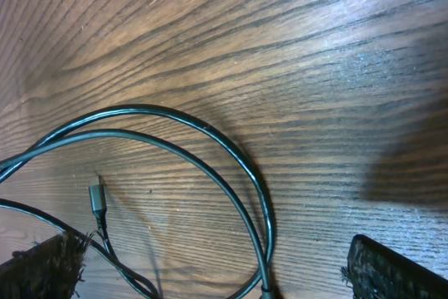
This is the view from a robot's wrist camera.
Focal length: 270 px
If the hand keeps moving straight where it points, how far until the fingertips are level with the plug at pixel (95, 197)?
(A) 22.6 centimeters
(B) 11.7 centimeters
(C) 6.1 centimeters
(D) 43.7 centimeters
(B) 11.7 centimeters
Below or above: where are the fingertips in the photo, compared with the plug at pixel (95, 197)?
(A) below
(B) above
(A) below
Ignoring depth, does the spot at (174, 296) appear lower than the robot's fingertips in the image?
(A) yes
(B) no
(A) yes
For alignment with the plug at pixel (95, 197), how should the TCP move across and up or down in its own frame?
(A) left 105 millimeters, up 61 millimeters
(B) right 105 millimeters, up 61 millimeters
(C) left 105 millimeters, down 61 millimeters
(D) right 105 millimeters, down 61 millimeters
(C) left 105 millimeters, down 61 millimeters
